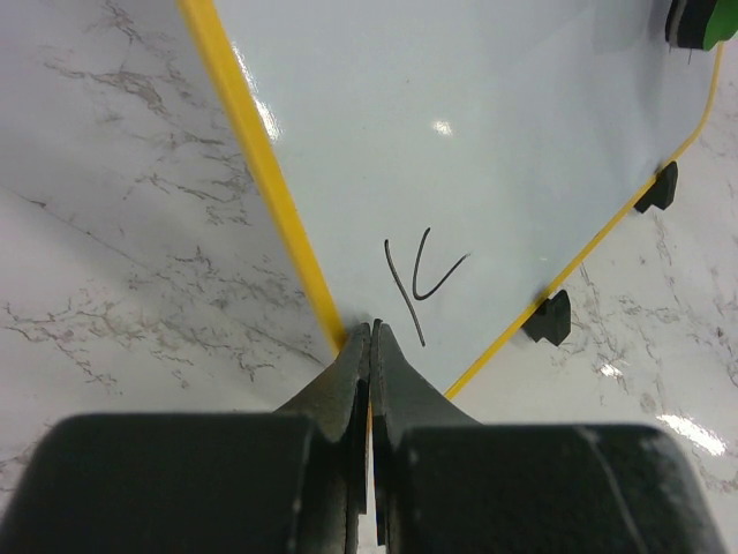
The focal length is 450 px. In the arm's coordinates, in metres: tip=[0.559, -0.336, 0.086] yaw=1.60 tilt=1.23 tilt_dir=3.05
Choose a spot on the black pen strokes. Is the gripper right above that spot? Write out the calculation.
Black pen strokes: at (416, 296)
Going straight down, the gripper lands at: (324, 365)
Error right in the image ~ 0.018 m
Error up in the image ~ 0.015 m
Image right, in the arm's axes = (cos(yaw), sin(yaw)) = (cos(1.60), sin(1.60)) = (-0.029, 1.000)
Image up, in the arm's axes = (-sin(yaw), cos(yaw)) = (-1.000, -0.029)
Move = error right * image right + error up * image up = 0.018 * (-0.029, 1.000) + 0.015 * (-1.000, -0.029) = (-0.016, 0.018) m
Goal = tip + move = (0.559, -0.336) + (-0.016, 0.018) = (0.543, -0.318) m
Distance to move = sqrt((-0.016)**2 + 0.018**2) = 0.024 m
Lined up (within 0.02 m)? 0.024 >= 0.02, so no
